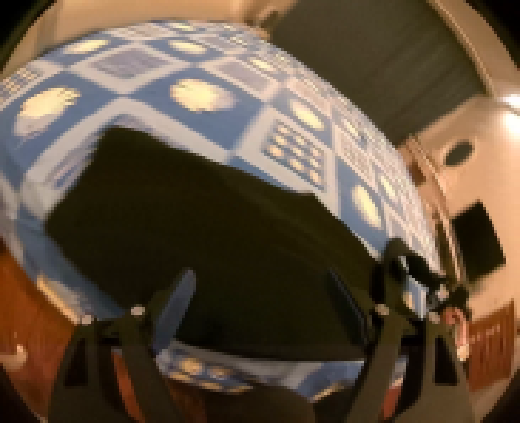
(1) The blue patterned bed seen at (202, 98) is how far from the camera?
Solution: About 323 mm from the camera.
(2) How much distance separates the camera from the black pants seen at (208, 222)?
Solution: Around 203 mm.
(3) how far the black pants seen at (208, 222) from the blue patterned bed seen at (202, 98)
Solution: Around 270 mm, point to point.
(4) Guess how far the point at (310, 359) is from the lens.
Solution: 193 mm.
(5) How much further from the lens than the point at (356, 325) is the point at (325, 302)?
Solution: 160 mm farther.
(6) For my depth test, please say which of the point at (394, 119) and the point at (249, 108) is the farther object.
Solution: It would be the point at (394, 119).
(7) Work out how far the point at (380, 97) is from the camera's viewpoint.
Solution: 2112 mm from the camera.
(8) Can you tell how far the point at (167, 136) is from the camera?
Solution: It's roughly 241 mm from the lens.
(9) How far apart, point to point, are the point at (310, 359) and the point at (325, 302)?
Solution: About 78 mm.
